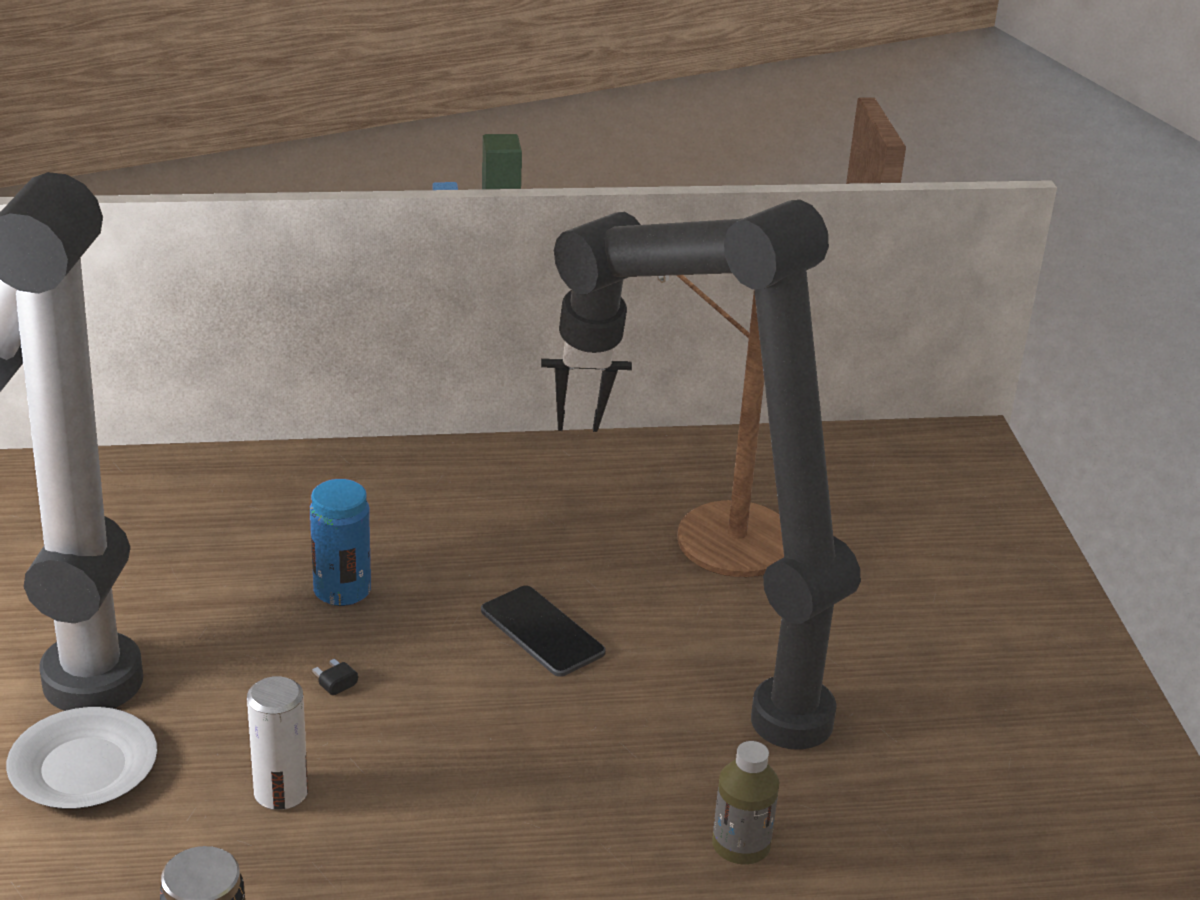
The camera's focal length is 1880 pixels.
Prompt: Which one is farther, camera-wise: the jar at <340, 542> or point <652, 74>?
A: the jar at <340, 542> B: point <652, 74>
Response: B

Prompt: Depth reading at the can at <278, 742>?
A: 2.97 m B: 1.80 m C: 1.09 m
Response: B

Prompt: What's the distance to the plate at <81, 757> from the camera position?
A: 0.93 m B: 0.46 m C: 1.89 m D: 3.85 m
Response: C

Prompt: Of the two, point <550, 641> and point <957, 368>, which one is farther back?
A: point <550, 641> B: point <957, 368>
Response: B

Prompt: Work out how far the phone at <543, 630> is from the camera's viewpoint.
A: 1.32 m B: 2.09 m
Response: B

Prompt: Give me the direct distance from the jar at <340, 542> to the can at <278, 742>.
A: 0.20 m B: 0.32 m C: 0.07 m D: 0.12 m
Response: B

Prompt: is point <807, 812> closer than 3 m to the camera
A: Yes B: No
Response: A

Prompt: What distance is point <26, 497> from the camera at?
A: 0.23 m B: 2.26 m C: 1.05 m D: 0.49 m
Response: B

